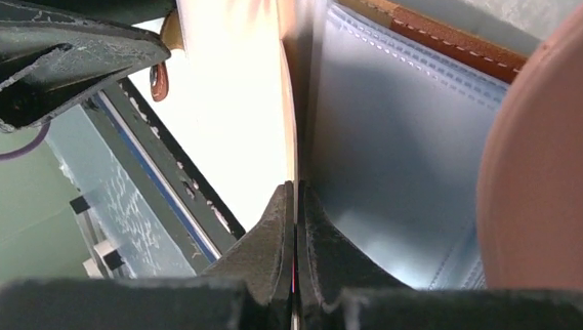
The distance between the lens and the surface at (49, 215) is 1496 millimeters.
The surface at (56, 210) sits 1501 millimeters from the camera.
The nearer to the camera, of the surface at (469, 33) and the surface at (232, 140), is the surface at (469, 33).
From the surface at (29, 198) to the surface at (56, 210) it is 116 millimeters.
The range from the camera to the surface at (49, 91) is 191 millimeters.
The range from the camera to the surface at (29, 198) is 1403 millimeters.
